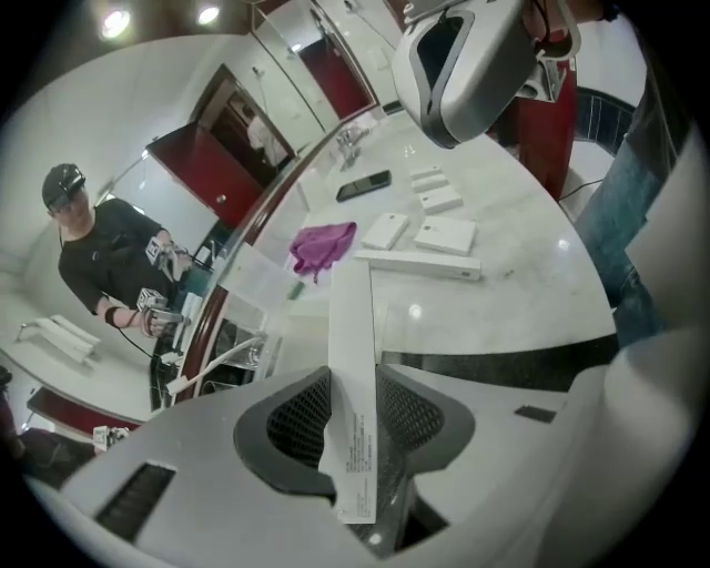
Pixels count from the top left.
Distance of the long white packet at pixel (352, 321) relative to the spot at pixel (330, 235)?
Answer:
The distance is about 27.8 cm.
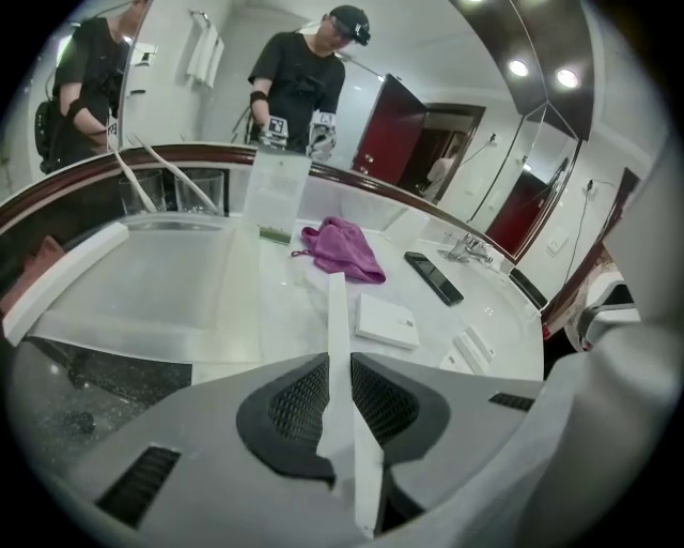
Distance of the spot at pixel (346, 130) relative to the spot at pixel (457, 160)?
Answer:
The distance is about 134.3 cm.
